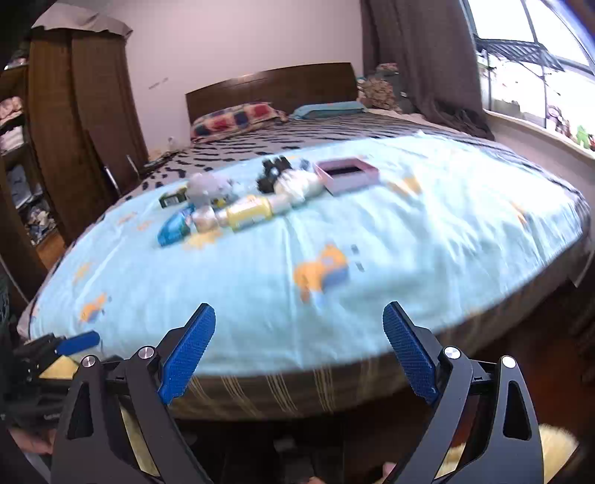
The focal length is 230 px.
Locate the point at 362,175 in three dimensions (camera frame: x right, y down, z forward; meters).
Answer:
(0.090, -0.094, 0.292)

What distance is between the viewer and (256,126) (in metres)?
1.40

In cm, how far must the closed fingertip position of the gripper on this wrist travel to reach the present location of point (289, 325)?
4.8

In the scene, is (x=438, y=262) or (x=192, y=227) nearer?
(x=438, y=262)

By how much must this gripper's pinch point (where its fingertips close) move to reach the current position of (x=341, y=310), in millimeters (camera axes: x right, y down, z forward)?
(34, 13, 40)

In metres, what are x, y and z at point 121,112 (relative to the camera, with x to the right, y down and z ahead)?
(-1.532, -1.159, 1.297)

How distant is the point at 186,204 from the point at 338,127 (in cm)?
84.0

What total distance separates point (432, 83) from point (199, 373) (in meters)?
1.55

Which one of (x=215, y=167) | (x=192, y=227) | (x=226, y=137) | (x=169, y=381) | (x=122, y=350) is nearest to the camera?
(x=169, y=381)

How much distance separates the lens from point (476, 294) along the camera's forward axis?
0.16 metres

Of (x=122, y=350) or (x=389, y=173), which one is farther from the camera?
(x=389, y=173)

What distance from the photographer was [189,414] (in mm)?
209

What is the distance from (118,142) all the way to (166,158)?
0.48m

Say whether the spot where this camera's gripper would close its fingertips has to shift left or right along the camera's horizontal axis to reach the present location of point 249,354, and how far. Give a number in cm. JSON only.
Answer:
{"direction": "left", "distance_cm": 3.8}

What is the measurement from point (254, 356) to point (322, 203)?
0.20 meters

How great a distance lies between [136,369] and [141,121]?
241.2 centimetres

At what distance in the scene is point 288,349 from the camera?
0.540 ft

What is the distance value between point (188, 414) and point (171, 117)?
220.2 centimetres

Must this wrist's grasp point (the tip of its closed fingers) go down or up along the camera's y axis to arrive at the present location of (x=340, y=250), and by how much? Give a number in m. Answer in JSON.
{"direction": "up", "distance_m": 0.032}

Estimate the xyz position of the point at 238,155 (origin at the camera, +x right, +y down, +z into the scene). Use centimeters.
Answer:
(-20.3, -31.1, 73.9)

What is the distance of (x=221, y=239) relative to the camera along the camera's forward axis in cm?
27.0

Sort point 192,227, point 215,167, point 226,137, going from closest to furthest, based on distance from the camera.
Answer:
point 192,227
point 215,167
point 226,137

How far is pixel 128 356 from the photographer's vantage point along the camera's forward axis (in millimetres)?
168

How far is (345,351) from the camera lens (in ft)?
0.52

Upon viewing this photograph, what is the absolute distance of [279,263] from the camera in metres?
0.21

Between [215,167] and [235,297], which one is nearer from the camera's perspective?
[235,297]

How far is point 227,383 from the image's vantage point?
0.547ft
